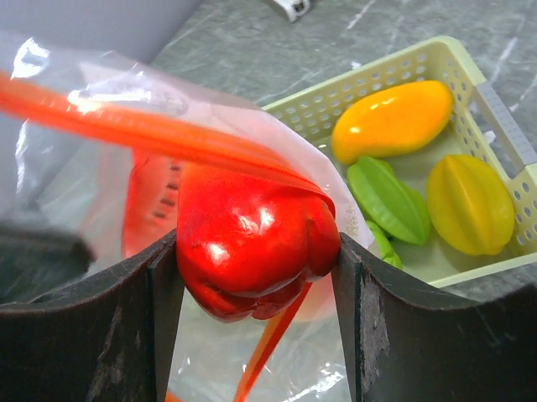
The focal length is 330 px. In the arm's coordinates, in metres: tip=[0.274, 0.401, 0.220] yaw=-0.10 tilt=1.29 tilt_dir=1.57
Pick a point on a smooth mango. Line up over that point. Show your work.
Smooth mango: pixel (391, 121)
Going straight down, the gripper lands at: (267, 235)
Gap right in the image ≈ 0.067 m
Gap up in the image ≈ 0.148 m
Image right, in the arm's axes = (cos(yaw), sin(yaw)) = (cos(-0.10), sin(-0.10)) = (0.995, -0.100)
Image up, in the arm's axes = (-sin(yaw), cos(yaw)) = (0.100, 0.995)
Move = gap right × image right + gap up × image up = 0.067 × (0.995, -0.100) + 0.148 × (0.100, 0.995) = (0.081, 0.141) m
New position = tip + move = (0.274, 0.401) + (0.081, 0.141) = (0.355, 0.542) m
Distance to move = √(0.081² + 0.141²) = 0.163 m
Already lined up (within 0.02 m)? 0.163 ≥ 0.02, so no
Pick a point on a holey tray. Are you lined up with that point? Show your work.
Holey tray: pixel (403, 63)
Going straight down, the gripper lands at: (267, 235)
Gap right in the image ≈ 0.085 m
Gap up in the image ≈ 0.197 m
Image right, in the arm's axes = (cos(yaw), sin(yaw)) = (cos(-0.10), sin(-0.10)) = (0.995, -0.100)
Image up, in the arm's axes = (-sin(yaw), cos(yaw)) = (0.100, 0.995)
Move = gap right × image right + gap up × image up = 0.085 × (0.995, -0.100) + 0.197 × (0.100, 0.995) = (0.104, 0.188) m
New position = tip + move = (0.274, 0.401) + (0.104, 0.188) = (0.378, 0.589) m
Distance to move = √(0.104² + 0.188²) = 0.215 m
Lined up (within 0.02 m)? 0.215 ≥ 0.02, so no
